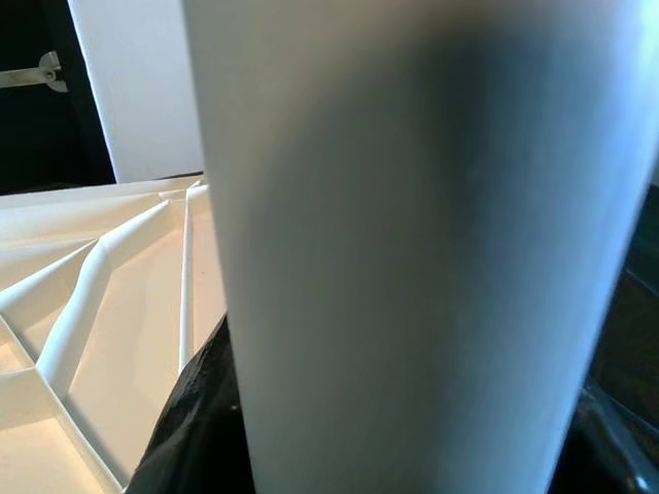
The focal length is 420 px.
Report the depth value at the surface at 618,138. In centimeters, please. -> Roughly 6.8 centimeters.
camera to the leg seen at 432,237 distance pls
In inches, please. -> Roughly 1.9 inches.
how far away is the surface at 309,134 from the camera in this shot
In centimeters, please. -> Approximately 4.8 centimeters.
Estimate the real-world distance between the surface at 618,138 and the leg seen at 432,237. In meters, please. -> It's about 0.045 meters.
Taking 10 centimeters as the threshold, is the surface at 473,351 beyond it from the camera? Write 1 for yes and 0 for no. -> 0
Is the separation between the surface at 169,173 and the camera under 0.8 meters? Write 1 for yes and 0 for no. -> 1
